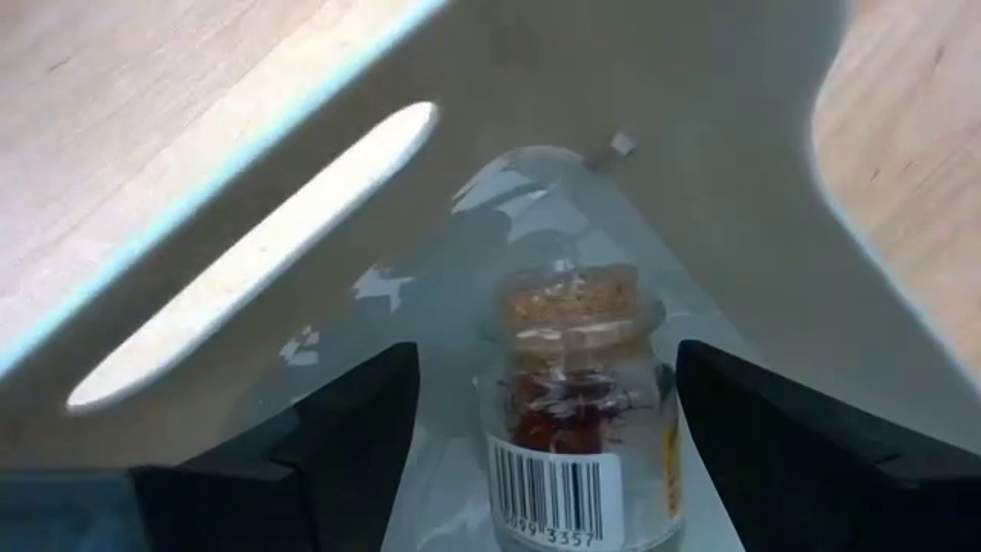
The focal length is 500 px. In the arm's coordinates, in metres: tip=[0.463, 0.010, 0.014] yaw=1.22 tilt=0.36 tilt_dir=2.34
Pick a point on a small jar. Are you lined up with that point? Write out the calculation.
Small jar: at (580, 399)
Where the gripper would land: (540, 367)
Error right in the image ≈ 0.003 m
Error up in the image ≈ -0.003 m
Image right, in the arm's axes = (cos(yaw), sin(yaw)) = (cos(1.22), sin(1.22)) = (0.344, 0.939)
Image up, in the arm's axes = (-sin(yaw), cos(yaw)) = (-0.939, 0.344)
Move = error right · image right + error up · image up = 0.003 · (0.344, 0.939) + (-0.003) · (-0.939, 0.344) = (0.004, 0.002) m
New position = tip + move = (0.463, 0.010) + (0.004, 0.002) = (0.467, 0.012) m
Distance to move = √(0.004² + 0.002²) = 0.004 m
Lined up (within 0.02 m)? 0.004 < 0.02, so yes
